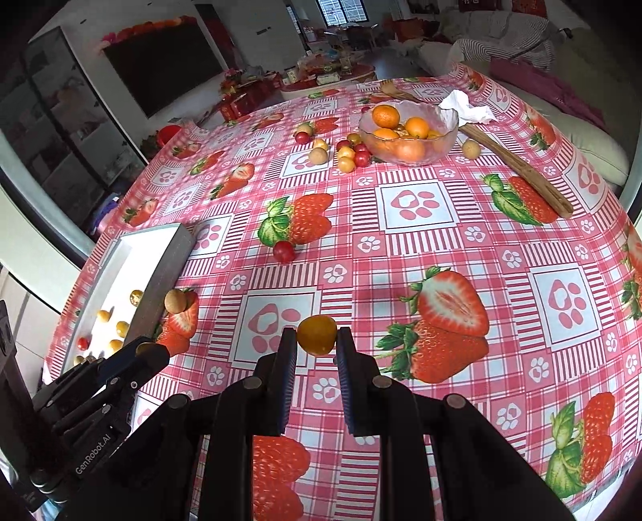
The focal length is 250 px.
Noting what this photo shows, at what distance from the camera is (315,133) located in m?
0.38

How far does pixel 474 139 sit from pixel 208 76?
11.758 feet

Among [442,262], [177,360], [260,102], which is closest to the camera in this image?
[442,262]

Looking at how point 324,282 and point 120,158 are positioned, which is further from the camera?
point 120,158

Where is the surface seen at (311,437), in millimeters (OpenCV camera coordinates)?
(-2, 110, 141)

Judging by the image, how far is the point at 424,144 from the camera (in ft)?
0.69

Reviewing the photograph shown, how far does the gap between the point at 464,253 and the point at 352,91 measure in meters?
0.53

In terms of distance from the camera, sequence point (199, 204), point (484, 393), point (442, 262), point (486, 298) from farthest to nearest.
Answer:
point (199, 204) > point (442, 262) > point (486, 298) > point (484, 393)

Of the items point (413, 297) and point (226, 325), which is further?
point (226, 325)

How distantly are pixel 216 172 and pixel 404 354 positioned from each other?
1.430ft

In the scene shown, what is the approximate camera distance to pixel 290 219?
264 mm

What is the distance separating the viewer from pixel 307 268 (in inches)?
8.69

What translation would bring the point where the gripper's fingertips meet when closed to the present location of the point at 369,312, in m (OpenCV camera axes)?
(0.040, -0.008, 0.050)

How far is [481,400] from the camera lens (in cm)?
11.7

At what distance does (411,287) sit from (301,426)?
130 mm

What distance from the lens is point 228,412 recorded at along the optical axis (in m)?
0.06

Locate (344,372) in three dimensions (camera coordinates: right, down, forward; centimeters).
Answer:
(1.1, 3.7, 8.8)

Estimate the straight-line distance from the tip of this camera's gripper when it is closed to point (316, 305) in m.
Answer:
0.07

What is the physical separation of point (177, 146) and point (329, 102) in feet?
1.41

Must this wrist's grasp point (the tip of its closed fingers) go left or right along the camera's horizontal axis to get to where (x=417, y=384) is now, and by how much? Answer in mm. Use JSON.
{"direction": "right", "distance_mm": 66}

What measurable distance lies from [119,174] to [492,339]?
2.25 metres

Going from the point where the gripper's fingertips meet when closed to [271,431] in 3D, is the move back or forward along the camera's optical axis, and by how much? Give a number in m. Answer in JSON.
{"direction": "back", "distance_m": 0.065}

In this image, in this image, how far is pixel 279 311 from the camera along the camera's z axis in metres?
0.20

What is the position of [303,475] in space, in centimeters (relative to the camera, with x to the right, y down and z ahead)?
(-0.8, 13.6, 12.5)

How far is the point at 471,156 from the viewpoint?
22.9 cm

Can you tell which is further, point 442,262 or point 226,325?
point 226,325

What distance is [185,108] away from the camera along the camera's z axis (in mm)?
2112
